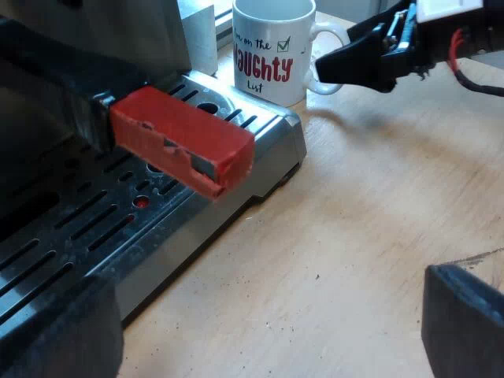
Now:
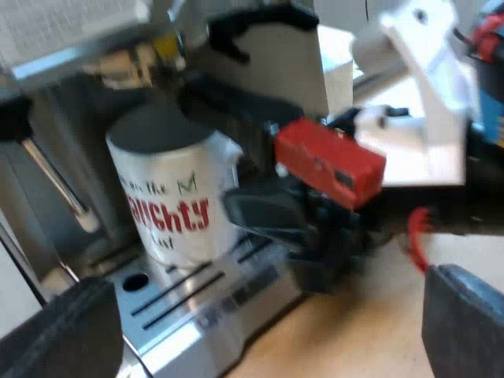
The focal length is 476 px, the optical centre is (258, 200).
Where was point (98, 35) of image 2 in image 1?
out of view
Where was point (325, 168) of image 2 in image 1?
[178, 151]
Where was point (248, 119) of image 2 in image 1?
[70, 83]
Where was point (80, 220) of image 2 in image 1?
out of view
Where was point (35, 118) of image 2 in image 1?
out of view
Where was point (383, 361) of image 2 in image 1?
[262, 338]
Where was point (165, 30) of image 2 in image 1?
out of view
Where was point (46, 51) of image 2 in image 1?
out of view
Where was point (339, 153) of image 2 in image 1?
[195, 131]
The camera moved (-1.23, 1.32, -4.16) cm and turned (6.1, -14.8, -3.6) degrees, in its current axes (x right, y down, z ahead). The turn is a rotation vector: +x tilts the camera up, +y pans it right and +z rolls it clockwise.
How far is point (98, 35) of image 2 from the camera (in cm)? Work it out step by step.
Match in image 1: out of view, so can't triangulate
Estimated depth ≈ 20.4 cm
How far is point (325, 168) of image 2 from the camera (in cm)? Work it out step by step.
Match in image 1: (178, 151)
Lens distortion: small
Corrected for the turn = (178, 151) rotated by (-6.1, 14.8, 3.6) degrees = (304, 201)
Parallax in y = 201 - 168 = 33 px
Pixels from centre = 201 - 200 = 1 px
Depth = (focal length · move down - pixels from centre · move ahead) / parallax = (476 · 1.32 - 1 · (-4.16)) / 33 = (628.32 - (-4.16)) / 33 = 632.48 / 33 = 19.2 cm
